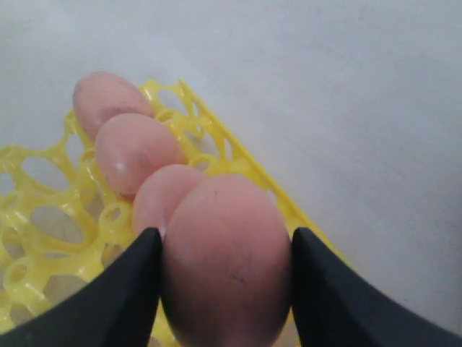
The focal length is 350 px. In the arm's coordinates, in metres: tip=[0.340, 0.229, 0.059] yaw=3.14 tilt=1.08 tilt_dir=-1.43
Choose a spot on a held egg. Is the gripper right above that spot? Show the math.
Held egg: at (227, 267)
Where the gripper would land: (228, 253)
Error right in the image ≈ 0.005 m
Error up in the image ≈ -0.015 m
Image right, in the arm's axes = (cos(yaw), sin(yaw)) = (cos(3.14), sin(3.14)) = (-1.000, 0.002)
Image up, in the arm's axes = (-sin(yaw), cos(yaw)) = (-0.002, -1.000)
Move = error right × image right + error up × image up = 0.005 × (-1.000, 0.002) + (-0.015) × (-0.002, -1.000) = (-0.005, 0.015) m
New position = tip + move = (0.340, 0.229) + (-0.005, 0.015) = (0.335, 0.244) m
Distance to move = √((-0.005)² + 0.015²) = 0.016 m
Lined up (within 0.02 m)? 0.016 < 0.02, so yes
